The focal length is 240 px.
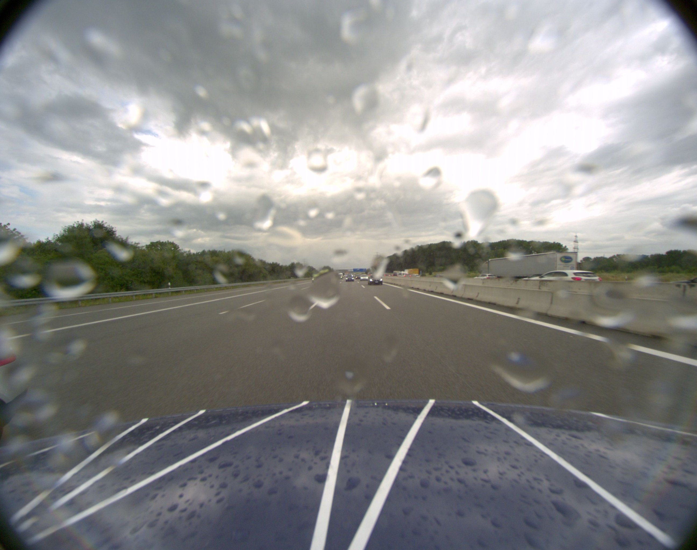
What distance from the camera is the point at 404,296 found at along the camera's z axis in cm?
1662

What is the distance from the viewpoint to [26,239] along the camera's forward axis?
31.9 meters

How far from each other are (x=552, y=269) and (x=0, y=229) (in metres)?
69.5

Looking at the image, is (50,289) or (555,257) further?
(555,257)

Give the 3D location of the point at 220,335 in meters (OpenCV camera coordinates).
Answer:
(-3.77, 1.68, 7.16)

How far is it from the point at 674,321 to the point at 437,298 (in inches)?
407

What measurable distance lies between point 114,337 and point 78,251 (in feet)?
90.1

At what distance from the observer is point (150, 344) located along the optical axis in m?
6.40

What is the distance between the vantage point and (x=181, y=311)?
12.5m

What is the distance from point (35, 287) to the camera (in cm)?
2090

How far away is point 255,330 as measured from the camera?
25.0 feet

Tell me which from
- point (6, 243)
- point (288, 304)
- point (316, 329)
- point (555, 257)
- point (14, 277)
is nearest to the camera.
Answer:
point (316, 329)

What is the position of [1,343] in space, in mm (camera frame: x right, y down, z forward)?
(-3238, 610, 2273)

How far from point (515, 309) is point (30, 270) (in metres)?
35.6

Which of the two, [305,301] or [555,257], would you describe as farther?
[555,257]

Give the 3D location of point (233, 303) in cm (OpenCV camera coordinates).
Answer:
(-744, 166, 1568)

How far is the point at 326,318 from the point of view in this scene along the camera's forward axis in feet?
30.9

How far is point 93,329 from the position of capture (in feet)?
28.2

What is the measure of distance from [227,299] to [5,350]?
17725 mm

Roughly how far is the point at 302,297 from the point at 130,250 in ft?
93.3

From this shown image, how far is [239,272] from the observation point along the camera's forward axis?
58.9 meters

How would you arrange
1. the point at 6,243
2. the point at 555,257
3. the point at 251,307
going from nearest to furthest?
the point at 251,307 < the point at 555,257 < the point at 6,243
